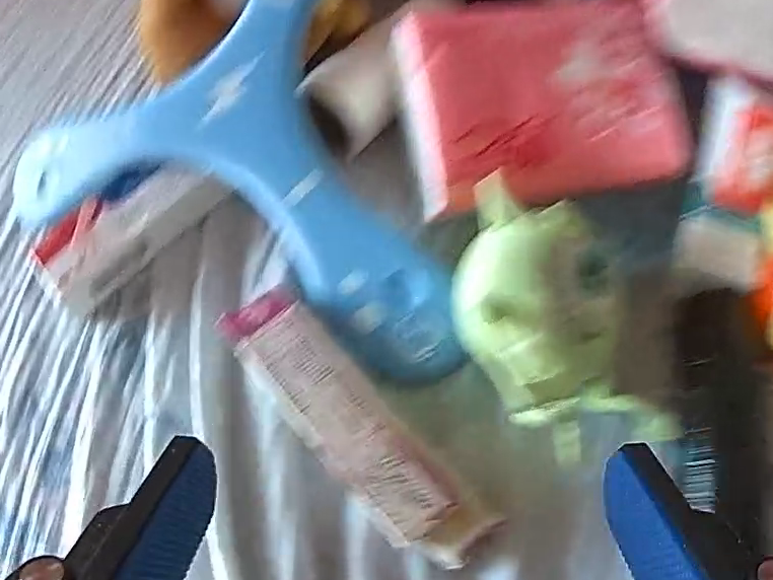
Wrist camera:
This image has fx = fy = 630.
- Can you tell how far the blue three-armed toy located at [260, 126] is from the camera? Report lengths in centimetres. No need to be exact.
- Roughly 26 centimetres.
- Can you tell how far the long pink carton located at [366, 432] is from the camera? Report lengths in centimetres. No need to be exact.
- Roughly 22 centimetres.
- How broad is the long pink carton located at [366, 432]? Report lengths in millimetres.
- Something like 33 millimetres.
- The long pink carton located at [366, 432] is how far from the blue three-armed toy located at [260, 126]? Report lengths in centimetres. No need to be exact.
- approx 14 centimetres
